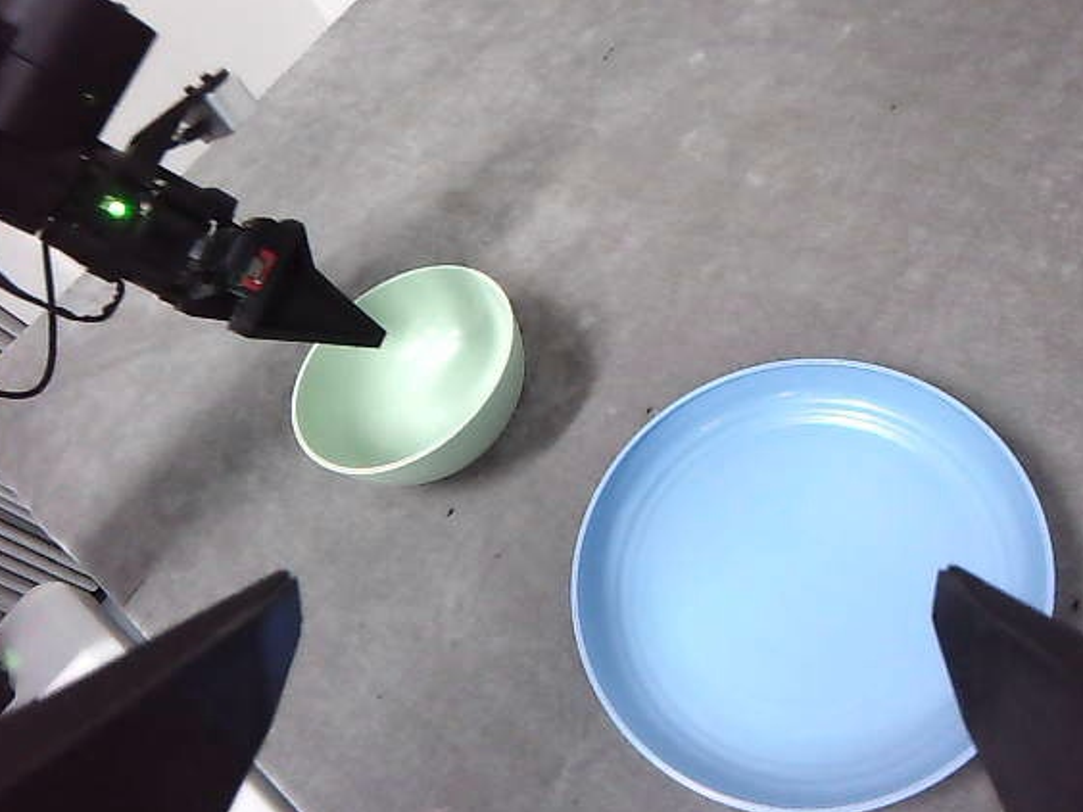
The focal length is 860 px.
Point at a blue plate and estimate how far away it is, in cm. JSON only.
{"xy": [774, 526], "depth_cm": 39.8}
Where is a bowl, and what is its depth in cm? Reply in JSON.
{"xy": [402, 411], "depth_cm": 52.0}
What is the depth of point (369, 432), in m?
0.514
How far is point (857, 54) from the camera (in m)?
0.559
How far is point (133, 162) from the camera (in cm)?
39.4
